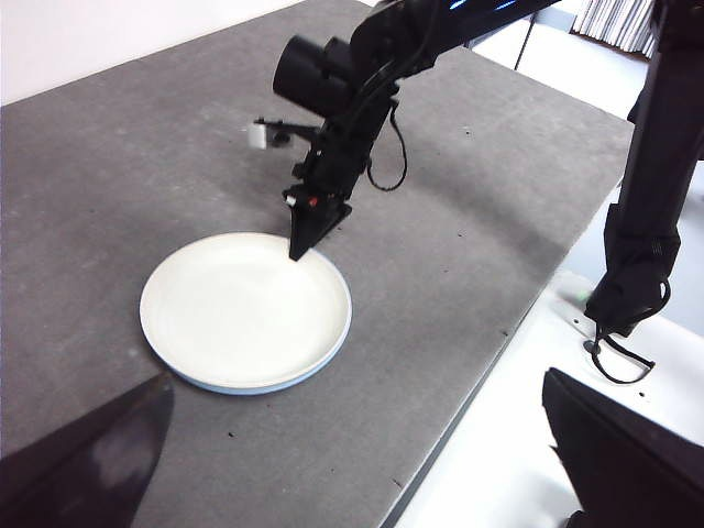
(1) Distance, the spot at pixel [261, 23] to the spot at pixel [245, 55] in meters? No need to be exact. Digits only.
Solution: 0.14
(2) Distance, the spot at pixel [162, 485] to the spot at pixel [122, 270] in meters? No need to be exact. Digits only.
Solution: 0.25
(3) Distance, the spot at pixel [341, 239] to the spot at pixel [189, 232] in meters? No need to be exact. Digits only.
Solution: 0.19
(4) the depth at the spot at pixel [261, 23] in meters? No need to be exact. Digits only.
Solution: 1.03
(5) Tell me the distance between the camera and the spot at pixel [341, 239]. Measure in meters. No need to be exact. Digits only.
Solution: 0.65
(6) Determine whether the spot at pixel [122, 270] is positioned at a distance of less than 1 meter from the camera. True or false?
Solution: true
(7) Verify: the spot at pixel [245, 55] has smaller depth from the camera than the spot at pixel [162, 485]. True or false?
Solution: false
